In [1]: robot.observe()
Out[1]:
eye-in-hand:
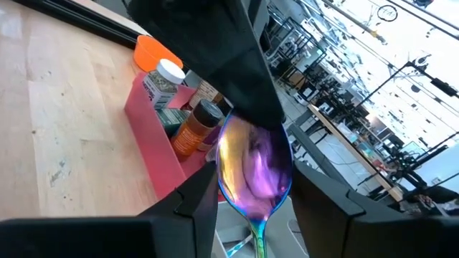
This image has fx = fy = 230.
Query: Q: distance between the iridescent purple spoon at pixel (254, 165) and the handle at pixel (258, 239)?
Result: 0.03 metres
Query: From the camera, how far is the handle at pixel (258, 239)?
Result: 0.10 metres
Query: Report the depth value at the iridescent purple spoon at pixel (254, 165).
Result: 0.10 metres
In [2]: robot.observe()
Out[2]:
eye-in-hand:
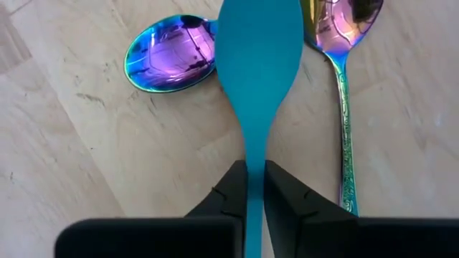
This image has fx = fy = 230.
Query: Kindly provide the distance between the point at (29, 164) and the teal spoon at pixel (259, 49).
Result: 0.10 metres
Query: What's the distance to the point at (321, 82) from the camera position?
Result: 0.08 metres
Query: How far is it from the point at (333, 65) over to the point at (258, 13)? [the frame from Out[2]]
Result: 0.03 metres
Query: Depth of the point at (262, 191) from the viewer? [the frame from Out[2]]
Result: 0.09 metres
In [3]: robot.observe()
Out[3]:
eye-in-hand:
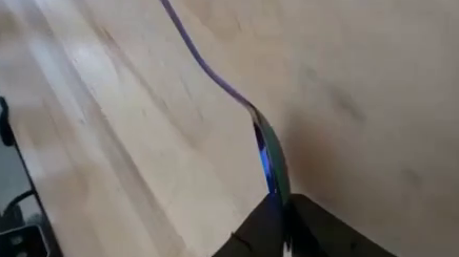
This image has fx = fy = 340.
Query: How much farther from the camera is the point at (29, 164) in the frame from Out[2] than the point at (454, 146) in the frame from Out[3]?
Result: 0.02 metres
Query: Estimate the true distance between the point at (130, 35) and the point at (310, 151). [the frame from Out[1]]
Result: 2.33 metres
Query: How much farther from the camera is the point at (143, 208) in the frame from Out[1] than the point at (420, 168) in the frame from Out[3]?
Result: 0.21 metres
